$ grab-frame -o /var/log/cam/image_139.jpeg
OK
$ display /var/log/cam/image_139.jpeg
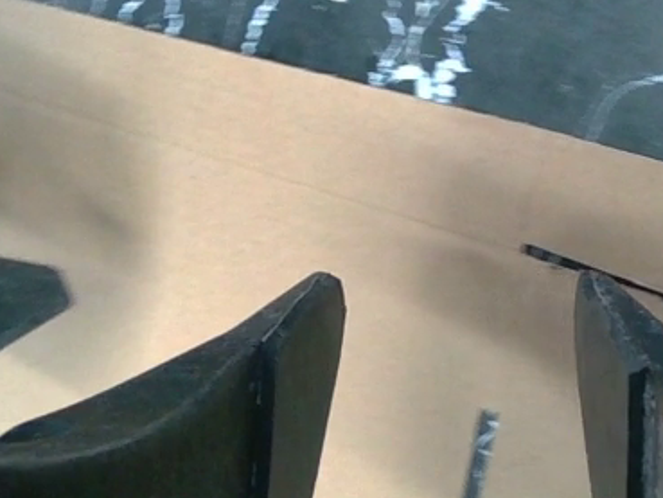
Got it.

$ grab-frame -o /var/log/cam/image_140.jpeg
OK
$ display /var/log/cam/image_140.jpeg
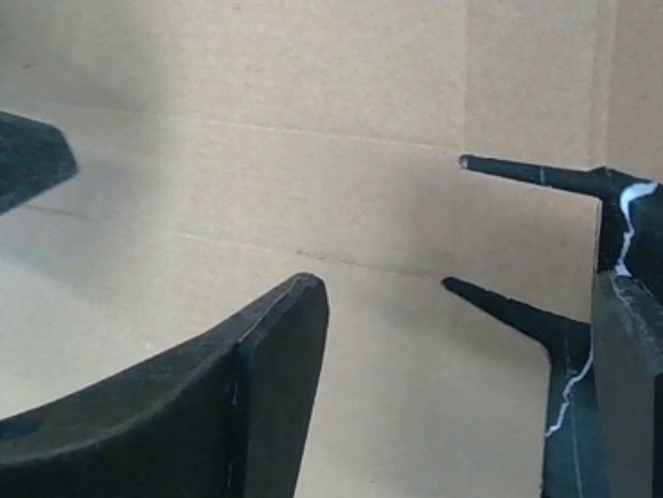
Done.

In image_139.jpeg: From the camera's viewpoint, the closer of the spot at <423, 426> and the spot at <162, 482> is the spot at <162, 482>.
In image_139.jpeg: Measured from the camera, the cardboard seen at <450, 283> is 190 mm away.
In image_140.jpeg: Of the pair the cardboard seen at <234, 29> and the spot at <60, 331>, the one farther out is the spot at <60, 331>.
